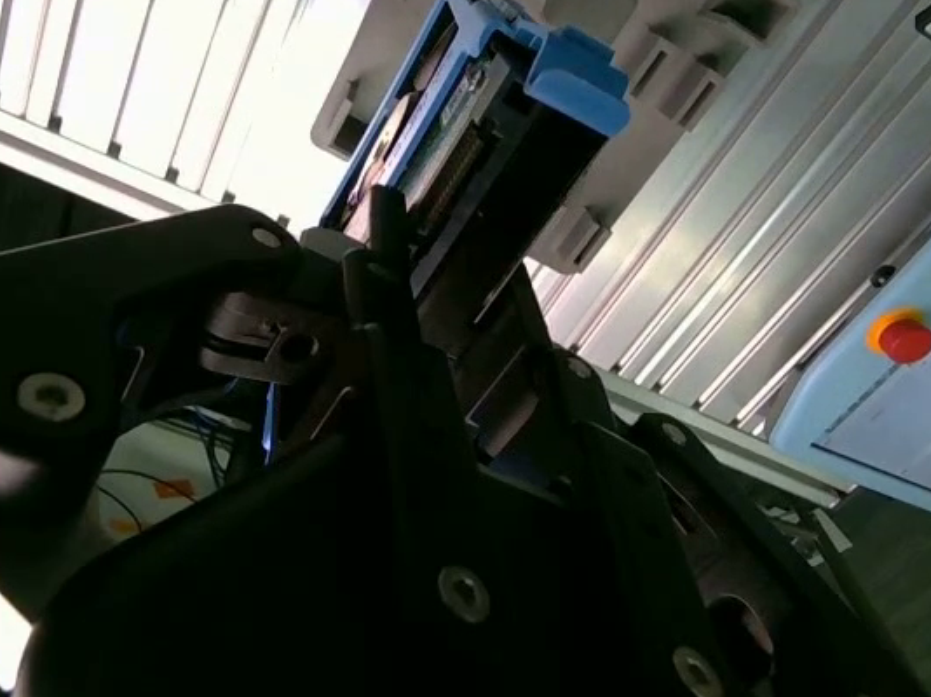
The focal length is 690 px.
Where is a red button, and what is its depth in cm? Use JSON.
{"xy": [902, 335], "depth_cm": 44.5}
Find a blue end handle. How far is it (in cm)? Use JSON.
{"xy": [567, 81], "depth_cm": 11.8}
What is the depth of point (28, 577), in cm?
6.5
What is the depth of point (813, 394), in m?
0.493
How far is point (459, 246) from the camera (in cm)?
13.7
